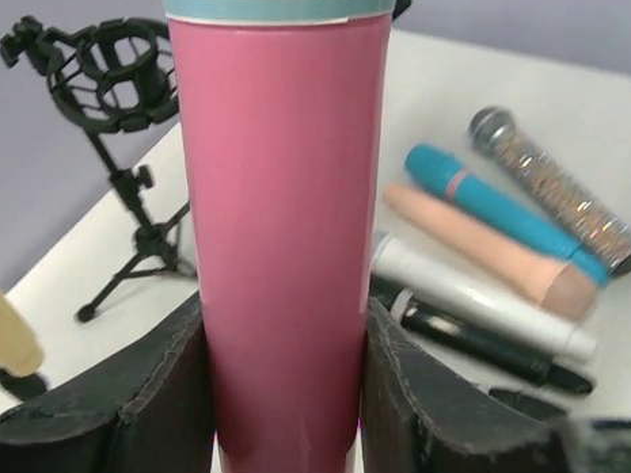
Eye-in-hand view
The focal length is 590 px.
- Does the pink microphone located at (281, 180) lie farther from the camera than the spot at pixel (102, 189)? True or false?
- false
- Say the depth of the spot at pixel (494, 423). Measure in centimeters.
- 7.1 centimeters
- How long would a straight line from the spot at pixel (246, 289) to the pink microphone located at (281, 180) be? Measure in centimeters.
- 2.1 centimeters
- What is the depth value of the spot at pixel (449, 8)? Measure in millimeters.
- 832 millimeters
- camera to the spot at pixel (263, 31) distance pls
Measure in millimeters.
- 76 millimeters
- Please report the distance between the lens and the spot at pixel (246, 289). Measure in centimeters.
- 9.7 centimeters
